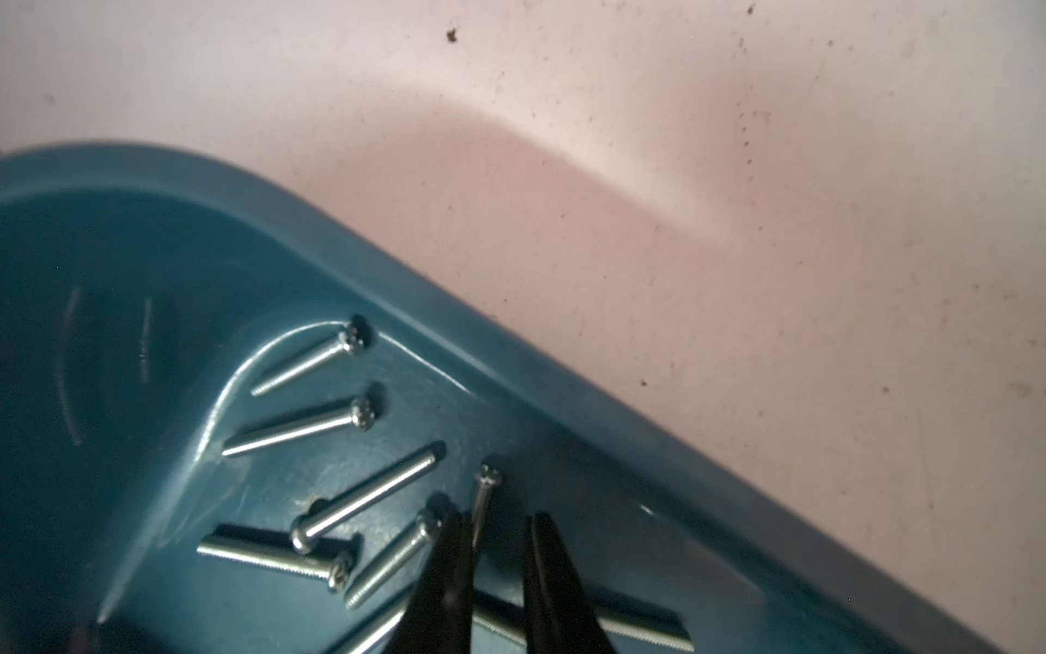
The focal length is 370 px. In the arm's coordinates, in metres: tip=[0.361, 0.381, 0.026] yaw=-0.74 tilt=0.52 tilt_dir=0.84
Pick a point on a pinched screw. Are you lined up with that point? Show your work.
Pinched screw: pixel (357, 414)
Spot straight below the gripper: (509, 521)
Gap right in the picture ~ -0.041 m
Gap up in the picture ~ 0.027 m
Picture right, in the arm's axes = (cos(yaw), sin(yaw)) = (cos(-0.74), sin(-0.74)) = (0.738, -0.674)
Picture up, in the arm's axes = (-sin(yaw), cos(yaw)) = (0.674, 0.738)
Move = gap right * picture right + gap up * picture up = -0.041 * (0.738, -0.674) + 0.027 * (0.674, 0.738) = (-0.012, 0.048) m
New position = tip + move = (0.361, 0.381) + (-0.012, 0.048) = (0.349, 0.429) m
Distance to move = sqrt((-0.012)**2 + 0.048**2) = 0.049 m
Lined up (within 0.02 m)? 0.049 >= 0.02, so no
